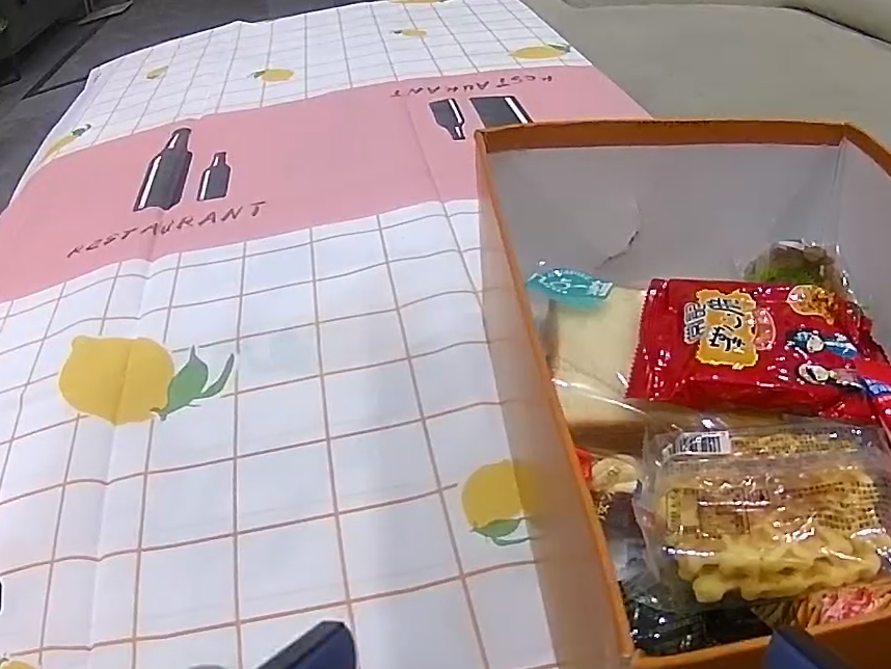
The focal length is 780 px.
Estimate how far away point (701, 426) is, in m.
0.327
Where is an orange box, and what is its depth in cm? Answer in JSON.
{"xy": [629, 202], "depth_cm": 41.0}
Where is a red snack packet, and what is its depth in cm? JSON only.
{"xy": [717, 343], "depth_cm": 34.9}
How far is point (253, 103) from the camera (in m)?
0.718
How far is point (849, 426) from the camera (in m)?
0.320
